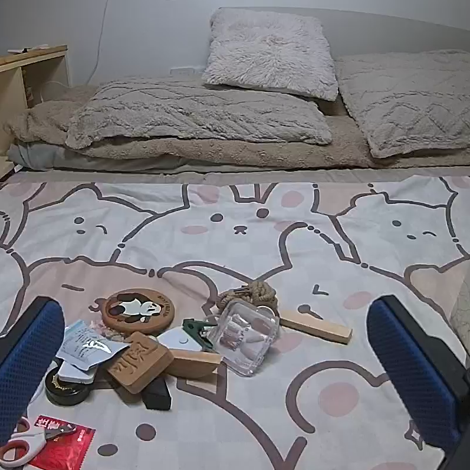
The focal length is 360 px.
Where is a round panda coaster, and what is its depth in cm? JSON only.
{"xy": [128, 311], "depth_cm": 45.4}
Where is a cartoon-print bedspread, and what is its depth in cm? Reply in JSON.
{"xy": [305, 457], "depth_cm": 26.2}
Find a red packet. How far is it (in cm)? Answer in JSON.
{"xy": [63, 455], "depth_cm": 25.9}
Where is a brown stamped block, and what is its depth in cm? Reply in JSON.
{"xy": [145, 359], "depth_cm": 35.2}
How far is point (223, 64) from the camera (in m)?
0.96
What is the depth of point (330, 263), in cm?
53.0
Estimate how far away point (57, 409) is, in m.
0.31
